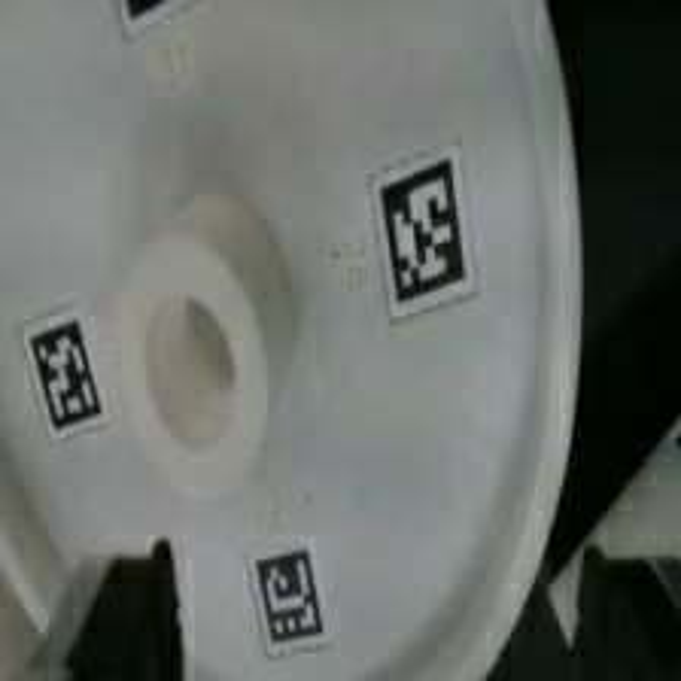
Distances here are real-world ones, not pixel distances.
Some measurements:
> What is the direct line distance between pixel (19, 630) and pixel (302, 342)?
approx. 13 cm
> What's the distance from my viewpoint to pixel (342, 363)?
approx. 15 cm
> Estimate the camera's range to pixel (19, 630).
approx. 18 cm
